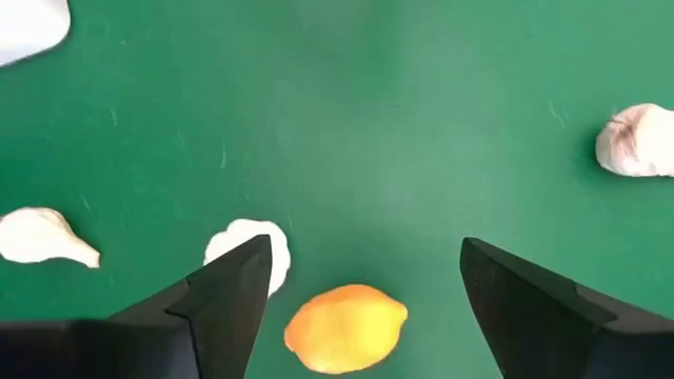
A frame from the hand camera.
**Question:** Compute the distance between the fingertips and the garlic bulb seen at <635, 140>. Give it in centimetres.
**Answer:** ~20.2 centimeters

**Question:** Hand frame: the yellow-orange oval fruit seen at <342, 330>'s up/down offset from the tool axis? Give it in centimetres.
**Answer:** Down: 9.1 centimeters

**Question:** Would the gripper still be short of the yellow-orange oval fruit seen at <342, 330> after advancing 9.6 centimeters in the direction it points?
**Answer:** No

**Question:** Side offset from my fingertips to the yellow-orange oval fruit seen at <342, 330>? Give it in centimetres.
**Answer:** Left: 0.7 centimeters

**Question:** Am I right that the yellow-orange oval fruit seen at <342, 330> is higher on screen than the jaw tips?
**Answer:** No

